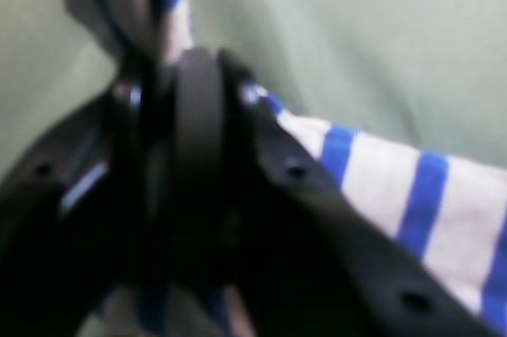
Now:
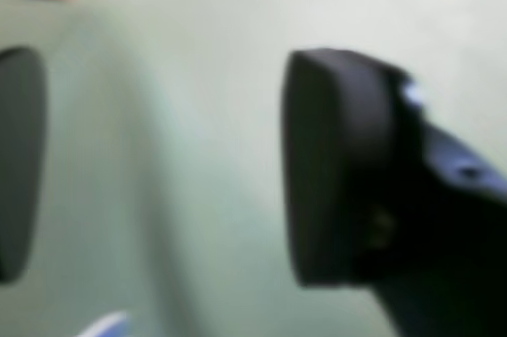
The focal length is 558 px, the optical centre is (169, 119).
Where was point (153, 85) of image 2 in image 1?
out of view
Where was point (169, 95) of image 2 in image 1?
out of view
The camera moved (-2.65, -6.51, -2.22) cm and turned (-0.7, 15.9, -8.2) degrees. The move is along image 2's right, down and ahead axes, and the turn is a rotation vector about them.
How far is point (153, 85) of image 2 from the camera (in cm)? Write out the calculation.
Match in image 1: out of view, so can't triangulate
Estimated depth ≈ 32.5 cm
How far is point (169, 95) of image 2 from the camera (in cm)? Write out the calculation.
Match in image 1: out of view, so can't triangulate
Estimated depth ≈ 32.3 cm
